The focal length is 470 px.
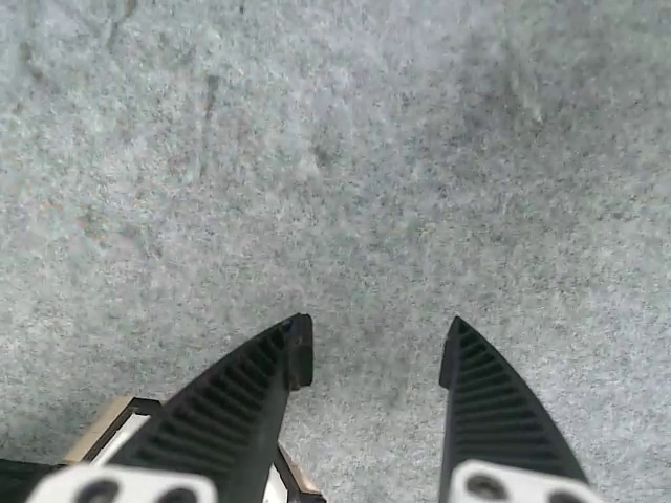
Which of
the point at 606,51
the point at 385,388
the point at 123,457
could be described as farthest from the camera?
the point at 385,388

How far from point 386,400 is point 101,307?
0.149m

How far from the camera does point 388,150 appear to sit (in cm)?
20.6

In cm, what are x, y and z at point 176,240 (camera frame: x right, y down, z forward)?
(-7.1, -0.3, 21.8)

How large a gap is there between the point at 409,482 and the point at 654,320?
0.154 m

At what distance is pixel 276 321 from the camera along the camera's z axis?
23.2 cm

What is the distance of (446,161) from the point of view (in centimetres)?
20.9

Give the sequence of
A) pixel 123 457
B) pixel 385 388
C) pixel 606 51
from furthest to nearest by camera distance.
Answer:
1. pixel 385 388
2. pixel 606 51
3. pixel 123 457

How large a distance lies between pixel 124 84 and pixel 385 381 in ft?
0.601

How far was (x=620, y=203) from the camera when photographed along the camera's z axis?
21.7cm

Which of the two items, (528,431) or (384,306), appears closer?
(528,431)

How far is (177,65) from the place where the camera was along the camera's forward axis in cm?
19.3

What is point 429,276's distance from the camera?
8.92 inches

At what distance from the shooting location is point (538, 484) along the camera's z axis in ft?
0.242

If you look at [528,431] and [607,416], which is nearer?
[528,431]

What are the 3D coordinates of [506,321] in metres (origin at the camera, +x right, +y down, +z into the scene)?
(0.087, 0.036, 0.236)

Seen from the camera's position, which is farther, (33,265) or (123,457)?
(33,265)

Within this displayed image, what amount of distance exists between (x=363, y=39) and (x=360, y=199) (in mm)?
66

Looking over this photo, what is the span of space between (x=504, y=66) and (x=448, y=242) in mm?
78

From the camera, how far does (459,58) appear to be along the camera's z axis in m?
0.195

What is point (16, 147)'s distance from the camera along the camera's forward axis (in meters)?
0.202

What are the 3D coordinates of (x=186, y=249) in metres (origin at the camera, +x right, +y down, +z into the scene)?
(-0.067, 0.001, 0.219)

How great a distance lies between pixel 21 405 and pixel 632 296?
31.2 centimetres
